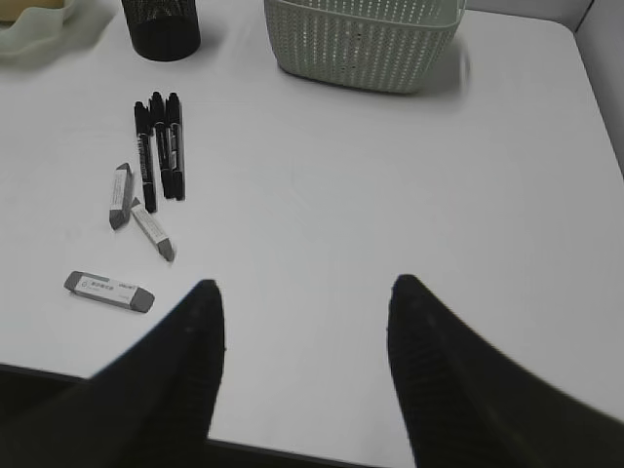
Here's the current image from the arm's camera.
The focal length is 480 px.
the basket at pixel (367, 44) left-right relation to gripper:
right
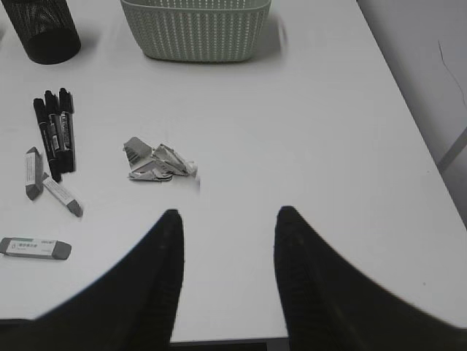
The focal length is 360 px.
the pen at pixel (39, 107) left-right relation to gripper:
left
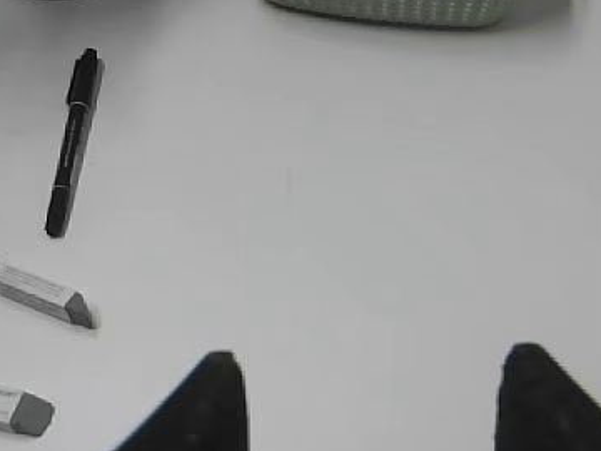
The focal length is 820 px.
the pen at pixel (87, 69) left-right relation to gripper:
left
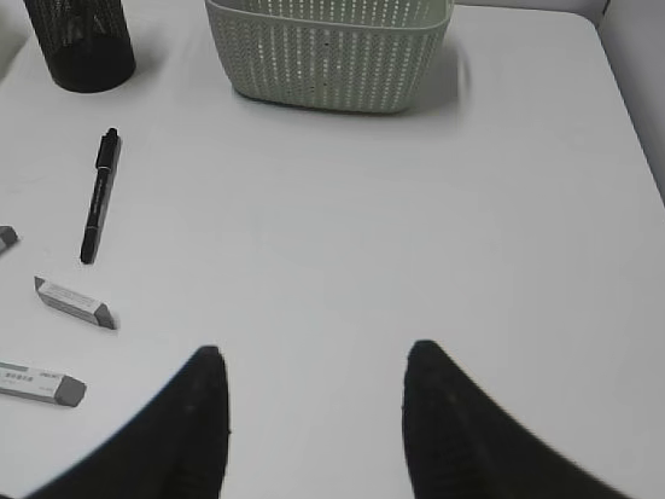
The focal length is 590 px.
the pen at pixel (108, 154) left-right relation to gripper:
left
